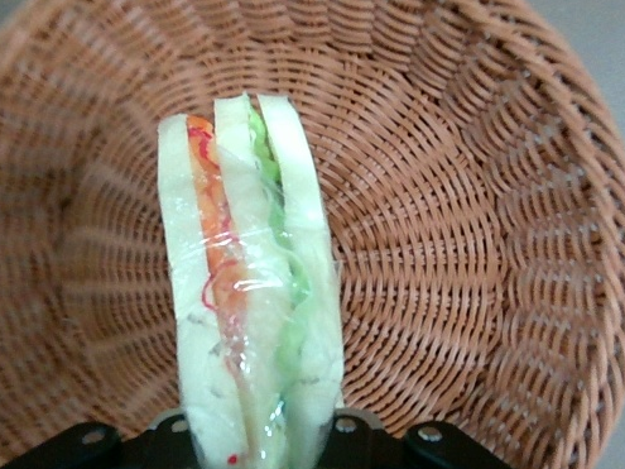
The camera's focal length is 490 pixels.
Which is nearer in depth, the surface at 287,215 or the surface at 51,25?
Options: the surface at 51,25 | the surface at 287,215
the surface at 287,215

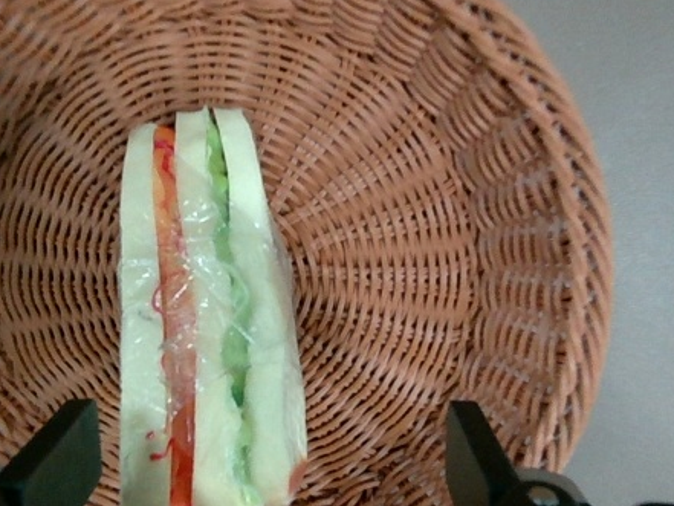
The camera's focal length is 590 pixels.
Which is nearer in depth, the surface at 657,439 or the surface at 184,107?
Options: the surface at 657,439 | the surface at 184,107
the surface at 184,107

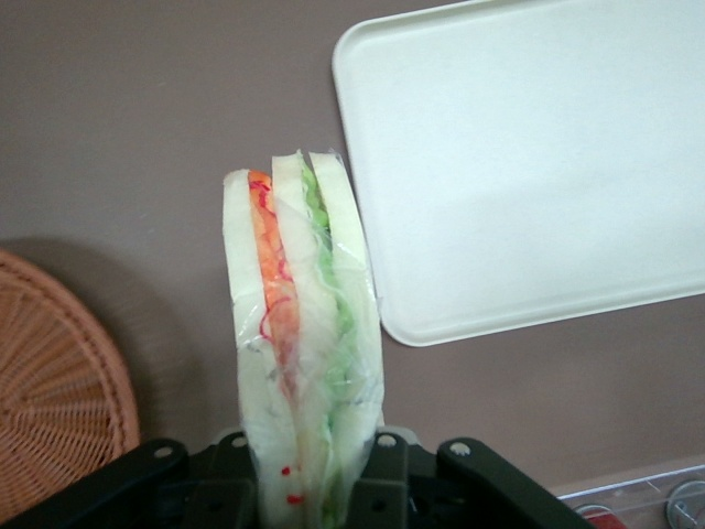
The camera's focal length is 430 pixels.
Which is nearer in depth, the surface at 459,389 or the surface at 529,498?
Options: the surface at 459,389 | the surface at 529,498
the surface at 529,498

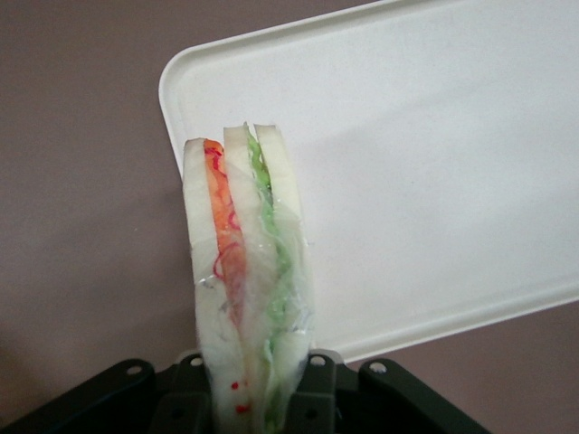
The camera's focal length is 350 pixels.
Which is nearer in depth, the surface at 72,255 or the surface at 266,273?
Options: the surface at 72,255 | the surface at 266,273
the surface at 266,273

